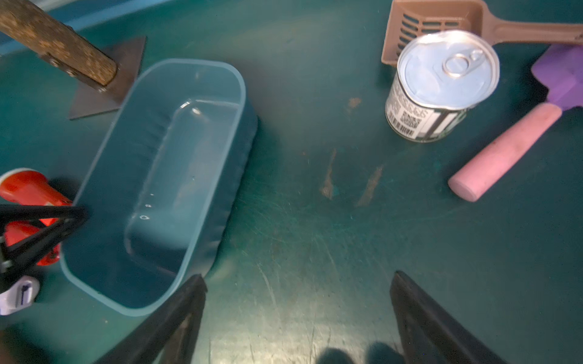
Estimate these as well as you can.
At what distance from the camera does the mat at (315,188) appear? Roughly is fine. Answer: 9in.
the camera and the point at (507,252) more than 20in apart? Answer: No.
Estimate the camera's range to the point at (348,241). Roughly is fine. Answer: 8in.
How far back from the lens is the point at (334,165)? Roughly is fine. Answer: 9in.
Of the two, the point at (205,344) and the point at (77,190), which is closest to the camera? Answer: The point at (205,344).
Any idea how far the point at (312,85) is from the mat at (315,188)? Roughly is fine. Answer: 5in.
